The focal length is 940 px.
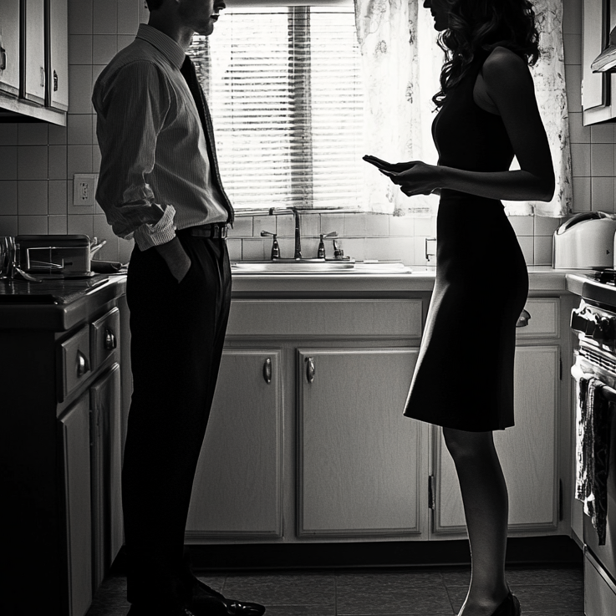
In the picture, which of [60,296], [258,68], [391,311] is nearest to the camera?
[60,296]

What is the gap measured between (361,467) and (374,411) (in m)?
0.18

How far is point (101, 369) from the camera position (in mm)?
2588

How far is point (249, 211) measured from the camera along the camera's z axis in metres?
3.47

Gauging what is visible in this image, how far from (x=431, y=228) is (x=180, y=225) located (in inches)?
56.1

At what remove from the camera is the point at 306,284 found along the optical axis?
9.35 ft

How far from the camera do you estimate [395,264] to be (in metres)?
3.39

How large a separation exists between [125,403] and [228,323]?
1.35 feet

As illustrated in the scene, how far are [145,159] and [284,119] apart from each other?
1372mm

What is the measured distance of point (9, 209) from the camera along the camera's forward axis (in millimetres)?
3475

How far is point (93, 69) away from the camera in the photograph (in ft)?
11.3

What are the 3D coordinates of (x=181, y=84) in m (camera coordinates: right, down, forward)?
(-0.32, -0.57, 2.36)

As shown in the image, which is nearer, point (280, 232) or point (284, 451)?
point (284, 451)

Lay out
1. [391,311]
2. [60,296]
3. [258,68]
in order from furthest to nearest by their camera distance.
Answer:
[258,68] → [391,311] → [60,296]

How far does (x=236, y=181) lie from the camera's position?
348cm

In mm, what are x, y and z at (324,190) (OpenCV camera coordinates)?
(62, -436, 3473)

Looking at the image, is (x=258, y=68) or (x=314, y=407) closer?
(x=314, y=407)

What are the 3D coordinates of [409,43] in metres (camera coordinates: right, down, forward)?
(0.37, -0.97, 3.40)

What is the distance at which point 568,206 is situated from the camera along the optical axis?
345 centimetres

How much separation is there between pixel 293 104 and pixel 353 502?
4.84 ft

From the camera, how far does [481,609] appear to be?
2.27 metres

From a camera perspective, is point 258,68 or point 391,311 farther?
point 258,68

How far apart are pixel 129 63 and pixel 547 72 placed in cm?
179
